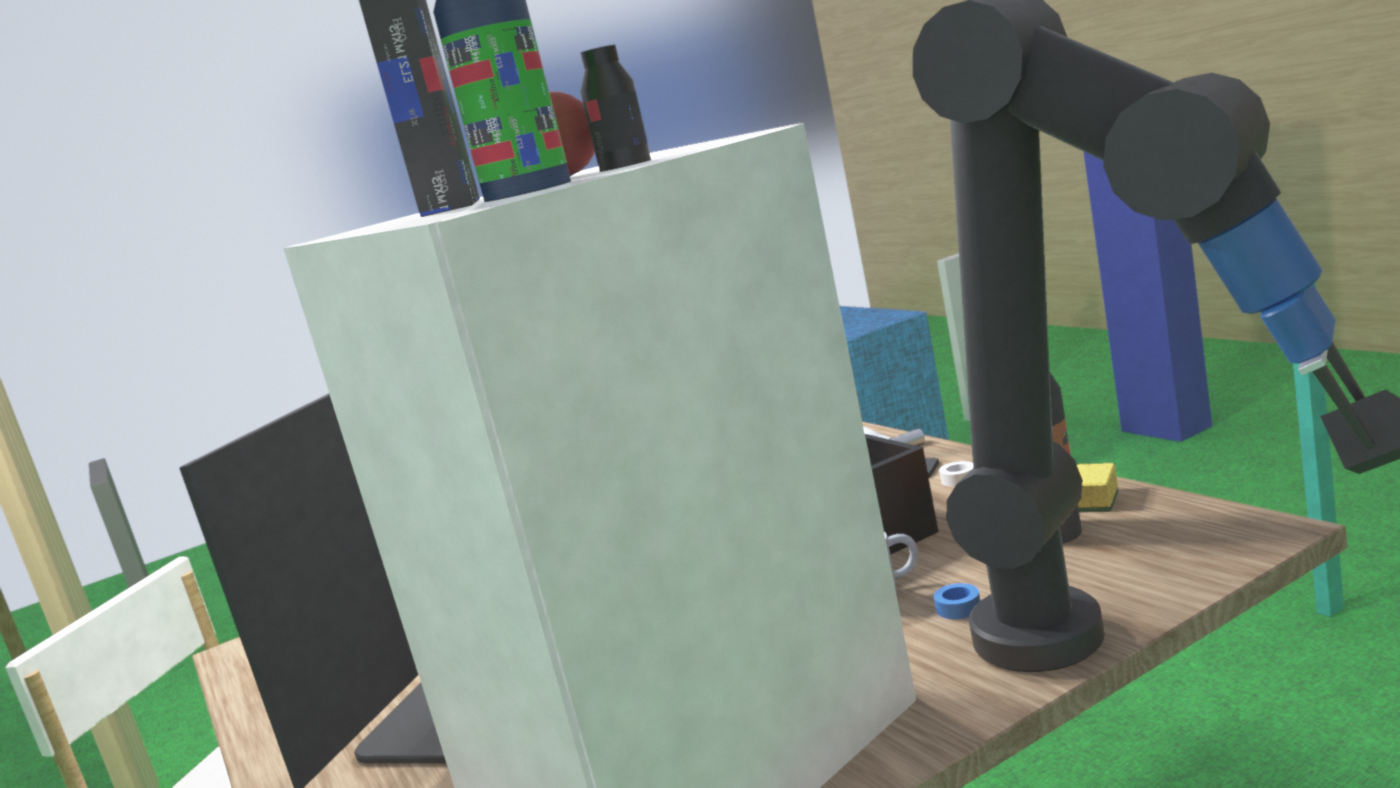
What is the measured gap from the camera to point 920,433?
1807 mm

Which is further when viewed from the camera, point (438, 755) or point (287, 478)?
point (438, 755)

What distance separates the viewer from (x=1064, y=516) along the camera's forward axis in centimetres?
109.8

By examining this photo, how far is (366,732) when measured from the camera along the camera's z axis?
1293 mm

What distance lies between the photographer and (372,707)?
114.8cm

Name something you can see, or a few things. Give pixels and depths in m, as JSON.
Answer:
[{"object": "bottle", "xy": [612, 110], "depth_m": 0.909}]

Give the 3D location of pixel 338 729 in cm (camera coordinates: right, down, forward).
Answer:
(-35.5, 33.0, 109.8)

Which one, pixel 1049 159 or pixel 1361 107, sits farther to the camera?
pixel 1049 159

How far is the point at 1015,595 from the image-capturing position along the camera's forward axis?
43.77 inches

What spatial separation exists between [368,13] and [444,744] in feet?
1.985

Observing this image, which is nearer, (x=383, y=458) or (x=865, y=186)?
(x=383, y=458)

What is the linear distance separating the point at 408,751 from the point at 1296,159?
14.258 feet

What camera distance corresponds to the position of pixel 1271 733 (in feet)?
7.549

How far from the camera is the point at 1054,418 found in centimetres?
132.5

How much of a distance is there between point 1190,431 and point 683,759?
350.3cm

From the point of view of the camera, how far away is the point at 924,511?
1.459 metres

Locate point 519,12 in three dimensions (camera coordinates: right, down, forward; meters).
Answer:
(-0.134, -0.282, 0.827)

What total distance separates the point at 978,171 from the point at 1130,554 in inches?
21.69
